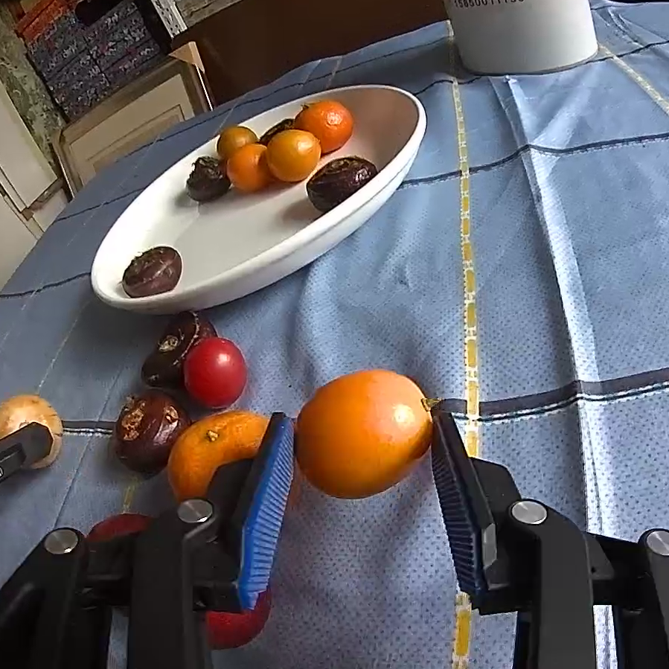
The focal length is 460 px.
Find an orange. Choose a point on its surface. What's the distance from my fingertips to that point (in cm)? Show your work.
Where the fingertips would meet: pixel (368, 436), depth ≈ 12.9 cm
Orange: pixel (362, 432), depth ≈ 11.2 cm
Forward = object depth − fingertip depth = 11.2 − 12.9 = -1.7 cm
Right of the fingertips ≈ -0.2 cm
Down from the fingertips ≈ -0.6 cm
Total distance = √(forward² + right² + down²) = √((-1.7)² + (-0.2)² + (-0.6)²) = 1.8 cm
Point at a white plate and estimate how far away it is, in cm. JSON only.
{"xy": [239, 244], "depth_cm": 28.7}
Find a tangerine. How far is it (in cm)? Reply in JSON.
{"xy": [325, 120], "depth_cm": 31.4}
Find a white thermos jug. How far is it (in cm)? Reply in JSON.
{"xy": [536, 2], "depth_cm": 29.8}
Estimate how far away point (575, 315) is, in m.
0.167
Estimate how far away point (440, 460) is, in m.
0.105
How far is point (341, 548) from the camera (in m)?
0.138
